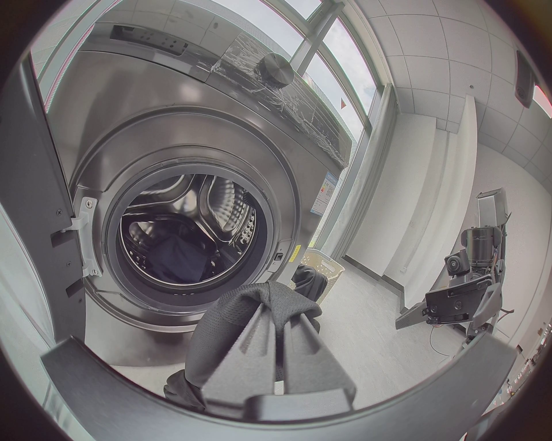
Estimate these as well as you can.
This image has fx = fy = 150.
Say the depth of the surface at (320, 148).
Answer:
30 centimeters.
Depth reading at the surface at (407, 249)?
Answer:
182 centimeters.
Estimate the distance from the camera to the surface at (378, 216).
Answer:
202 centimeters.
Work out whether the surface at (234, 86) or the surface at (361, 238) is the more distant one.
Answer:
The surface at (361, 238).
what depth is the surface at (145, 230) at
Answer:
40 centimeters.
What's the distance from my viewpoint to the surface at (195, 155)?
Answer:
18 centimeters.
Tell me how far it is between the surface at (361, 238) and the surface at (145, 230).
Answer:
253 centimeters.
